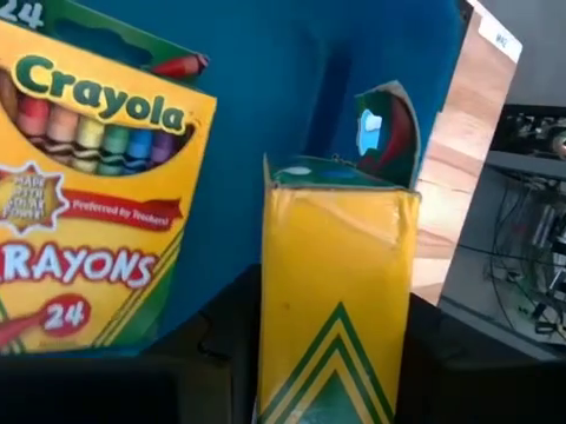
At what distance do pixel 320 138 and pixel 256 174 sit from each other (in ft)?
0.14

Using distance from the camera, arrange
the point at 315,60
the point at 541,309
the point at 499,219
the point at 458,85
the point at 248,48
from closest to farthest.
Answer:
1. the point at 248,48
2. the point at 315,60
3. the point at 458,85
4. the point at 499,219
5. the point at 541,309

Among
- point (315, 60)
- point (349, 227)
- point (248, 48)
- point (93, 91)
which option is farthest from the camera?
point (315, 60)

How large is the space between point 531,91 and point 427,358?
8.183 ft

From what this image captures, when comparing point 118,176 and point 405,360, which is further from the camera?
point 118,176

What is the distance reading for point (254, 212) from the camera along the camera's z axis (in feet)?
0.65

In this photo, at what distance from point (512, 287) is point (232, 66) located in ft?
7.81

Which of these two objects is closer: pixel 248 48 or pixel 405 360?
pixel 405 360

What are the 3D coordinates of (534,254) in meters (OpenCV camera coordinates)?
(1.413, 0.243, 2.178)

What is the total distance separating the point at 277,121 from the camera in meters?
0.19

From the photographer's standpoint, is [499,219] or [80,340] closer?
[80,340]

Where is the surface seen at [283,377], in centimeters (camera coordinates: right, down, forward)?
(0.0, 3.1, 7.1)

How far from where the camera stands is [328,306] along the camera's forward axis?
0.07m

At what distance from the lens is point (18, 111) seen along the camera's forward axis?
0.341ft

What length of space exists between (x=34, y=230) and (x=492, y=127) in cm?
33.2

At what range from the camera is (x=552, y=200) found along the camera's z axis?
212.0 cm

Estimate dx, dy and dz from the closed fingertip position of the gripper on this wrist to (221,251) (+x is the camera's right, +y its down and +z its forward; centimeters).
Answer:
(-3.8, 0.1, 8.3)

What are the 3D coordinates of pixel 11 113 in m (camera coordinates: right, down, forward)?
(-0.076, -0.027, 0.103)

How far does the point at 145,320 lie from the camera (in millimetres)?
145

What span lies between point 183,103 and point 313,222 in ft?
0.28

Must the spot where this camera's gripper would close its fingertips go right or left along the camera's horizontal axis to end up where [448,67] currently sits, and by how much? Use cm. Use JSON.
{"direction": "right", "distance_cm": 6.0}

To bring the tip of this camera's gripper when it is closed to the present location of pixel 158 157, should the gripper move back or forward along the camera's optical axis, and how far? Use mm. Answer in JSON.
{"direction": "forward", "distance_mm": 22}

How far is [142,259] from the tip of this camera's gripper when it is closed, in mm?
65

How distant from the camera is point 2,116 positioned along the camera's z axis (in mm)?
102

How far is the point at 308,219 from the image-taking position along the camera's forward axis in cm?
6.7

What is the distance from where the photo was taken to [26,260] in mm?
115

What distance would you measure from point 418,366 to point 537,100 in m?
2.57
